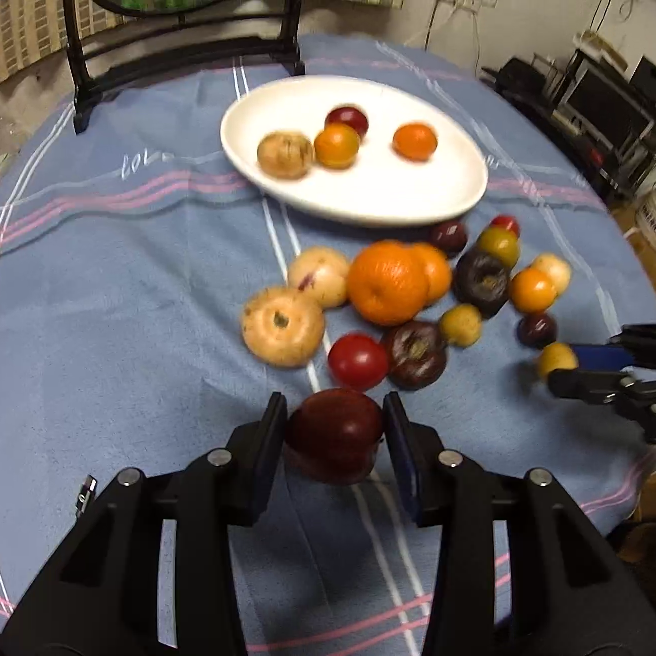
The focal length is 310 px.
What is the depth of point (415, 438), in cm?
8.8
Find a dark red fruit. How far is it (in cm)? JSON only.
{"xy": [333, 434], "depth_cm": 10.2}
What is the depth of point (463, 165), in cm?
27.0
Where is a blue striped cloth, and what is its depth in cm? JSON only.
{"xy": [107, 303], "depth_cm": 16.9}
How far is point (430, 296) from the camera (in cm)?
18.7
